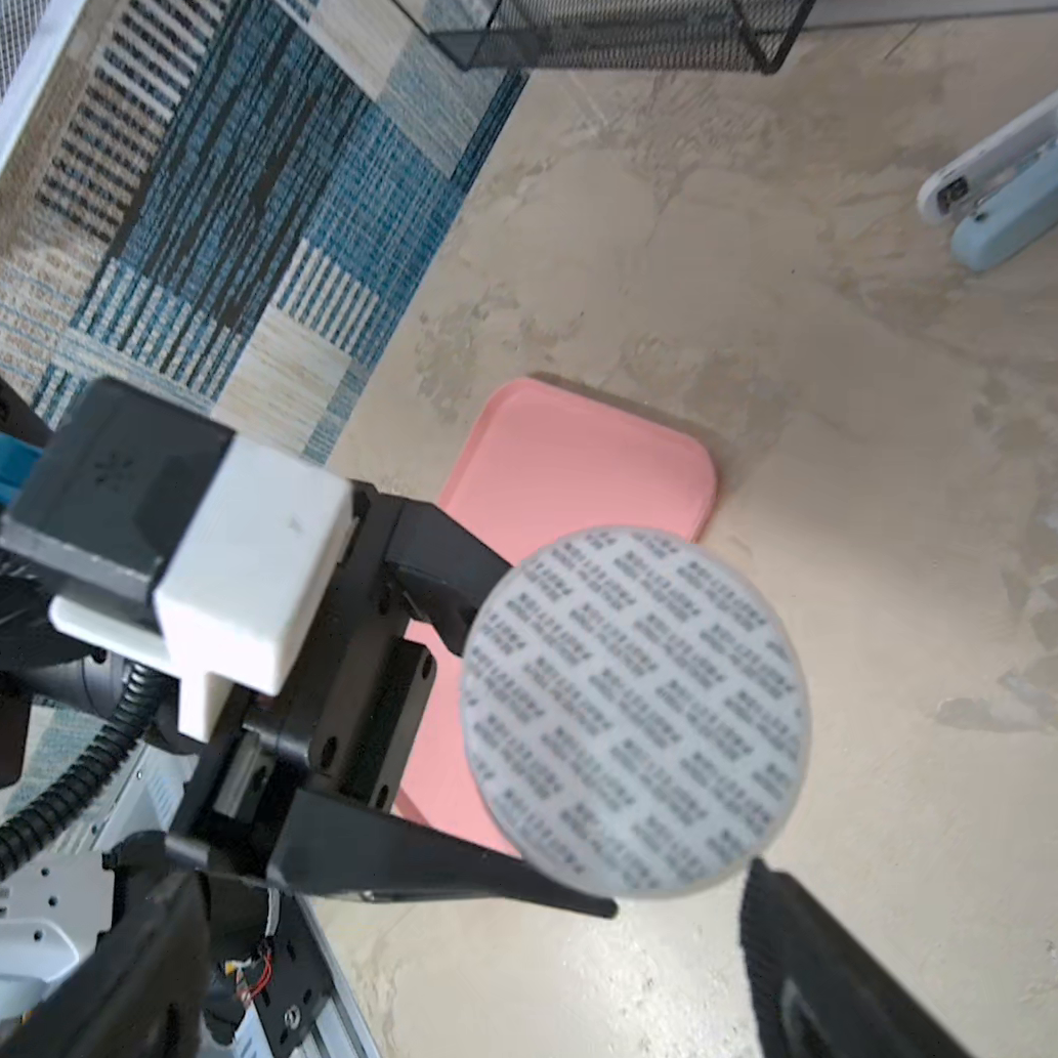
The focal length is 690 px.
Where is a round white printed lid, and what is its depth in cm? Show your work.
Position in the image: (635, 704)
Opposite edges: (463, 727), (806, 695)
Apparent size = sqrt((806 - 463)^2 + (727 - 695)^2) = 344 px
Real size ≈ 5.3 cm
Depth = focal length * real size / apparent size = 690 * 5.3 / 344 = 10.6 cm
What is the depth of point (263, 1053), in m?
0.524
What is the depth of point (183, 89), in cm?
59.2
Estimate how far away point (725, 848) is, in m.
0.099
